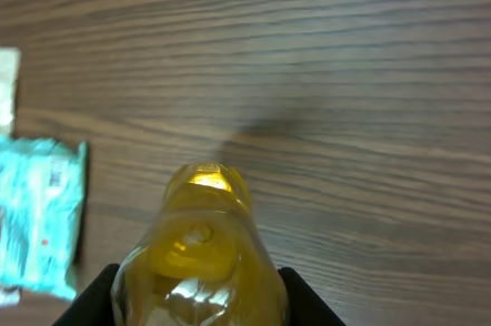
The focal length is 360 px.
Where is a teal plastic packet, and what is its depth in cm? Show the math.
Pixel: (38, 170)
Edges: (28, 289), (39, 138)
Span in pixels = sqrt((39 - 28)^2 + (289 - 138)^2) = 151 px
Actual span ≈ 12.4 cm
Distance = focal length * actual span / span in pixels = 360 * 12.4 / 151 = 29.6 cm
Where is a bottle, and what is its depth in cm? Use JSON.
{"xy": [198, 292], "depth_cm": 7.1}
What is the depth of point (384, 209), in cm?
24.8
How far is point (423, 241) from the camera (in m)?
0.245
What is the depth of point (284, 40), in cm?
24.5
